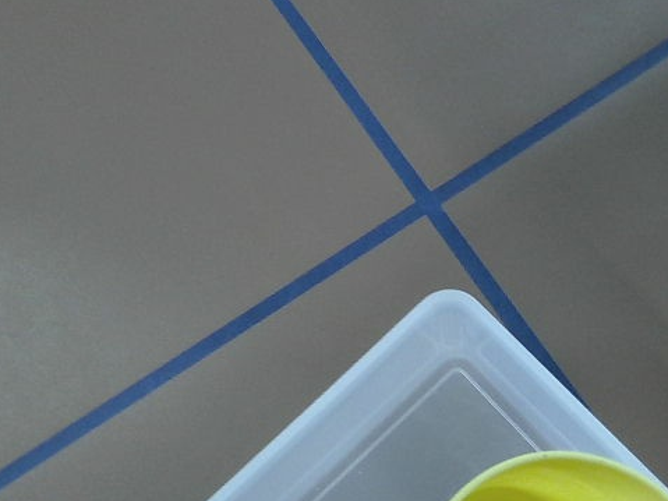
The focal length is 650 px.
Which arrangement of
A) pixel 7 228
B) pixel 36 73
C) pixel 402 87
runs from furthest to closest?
pixel 36 73 > pixel 7 228 > pixel 402 87

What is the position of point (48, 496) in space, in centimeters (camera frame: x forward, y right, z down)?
(36.3, -15.7, 13.5)

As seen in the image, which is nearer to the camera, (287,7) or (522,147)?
(522,147)

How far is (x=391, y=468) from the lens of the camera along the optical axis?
1.078 feet

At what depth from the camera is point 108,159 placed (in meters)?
0.423

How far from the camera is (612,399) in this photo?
0.317 m

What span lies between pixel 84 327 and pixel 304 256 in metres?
0.137

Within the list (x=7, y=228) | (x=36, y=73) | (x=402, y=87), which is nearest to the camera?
(x=402, y=87)

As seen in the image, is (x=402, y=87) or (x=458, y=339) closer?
(x=458, y=339)

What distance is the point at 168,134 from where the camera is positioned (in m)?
0.419

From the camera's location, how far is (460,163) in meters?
0.373

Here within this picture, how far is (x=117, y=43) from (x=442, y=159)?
0.781 ft

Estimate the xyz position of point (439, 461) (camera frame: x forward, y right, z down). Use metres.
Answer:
(0.325, 0.054, 0.107)

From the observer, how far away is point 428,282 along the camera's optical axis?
355 millimetres

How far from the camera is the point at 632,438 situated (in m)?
0.310

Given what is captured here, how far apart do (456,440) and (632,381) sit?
9.3 cm

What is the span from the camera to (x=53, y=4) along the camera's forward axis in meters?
0.471

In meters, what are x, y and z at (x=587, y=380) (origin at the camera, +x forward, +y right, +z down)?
(0.322, 0.129, 0.066)

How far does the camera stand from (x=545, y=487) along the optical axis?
0.215 metres

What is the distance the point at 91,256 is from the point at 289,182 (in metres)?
0.129

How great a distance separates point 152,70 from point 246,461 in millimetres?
258

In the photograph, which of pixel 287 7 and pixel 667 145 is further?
pixel 287 7

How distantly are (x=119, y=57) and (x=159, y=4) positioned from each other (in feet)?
0.152
